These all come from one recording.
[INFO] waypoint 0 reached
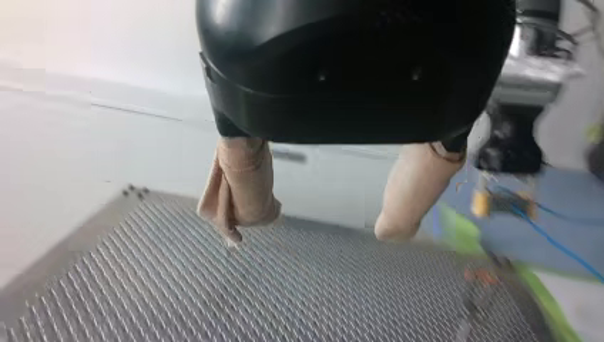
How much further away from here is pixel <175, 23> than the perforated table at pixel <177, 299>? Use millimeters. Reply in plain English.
Just about 803 millimeters.
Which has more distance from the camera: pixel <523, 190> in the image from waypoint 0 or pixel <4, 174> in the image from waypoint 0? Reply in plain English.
Pixel <4, 174> in the image from waypoint 0 lies farther out.
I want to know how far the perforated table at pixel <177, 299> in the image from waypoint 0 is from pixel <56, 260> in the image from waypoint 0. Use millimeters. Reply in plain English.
Around 206 millimeters, point to point.
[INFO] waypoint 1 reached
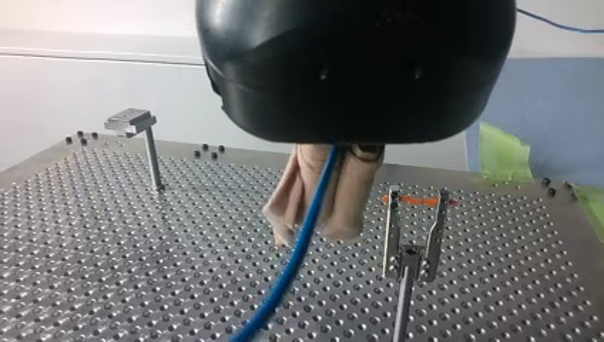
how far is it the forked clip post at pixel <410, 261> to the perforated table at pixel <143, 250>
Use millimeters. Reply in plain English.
Close to 327 millimeters.
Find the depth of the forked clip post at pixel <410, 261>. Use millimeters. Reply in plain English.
274 millimeters or so.
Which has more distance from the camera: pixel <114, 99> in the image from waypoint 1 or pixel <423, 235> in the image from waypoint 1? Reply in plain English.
I'd go with pixel <114, 99> in the image from waypoint 1.
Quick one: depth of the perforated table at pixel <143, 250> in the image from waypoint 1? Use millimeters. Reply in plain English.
The depth is 485 millimeters.
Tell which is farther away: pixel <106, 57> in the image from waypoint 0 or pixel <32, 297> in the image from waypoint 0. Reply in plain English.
Farther: pixel <106, 57> in the image from waypoint 0
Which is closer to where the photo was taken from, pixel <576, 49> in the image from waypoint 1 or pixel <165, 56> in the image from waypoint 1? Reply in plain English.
Pixel <576, 49> in the image from waypoint 1 is nearer the lens.
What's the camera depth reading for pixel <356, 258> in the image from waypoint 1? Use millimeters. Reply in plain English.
470 millimeters or so.
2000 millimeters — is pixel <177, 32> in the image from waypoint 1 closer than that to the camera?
Yes
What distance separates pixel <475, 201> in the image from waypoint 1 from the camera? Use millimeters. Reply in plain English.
574 millimeters from the camera.
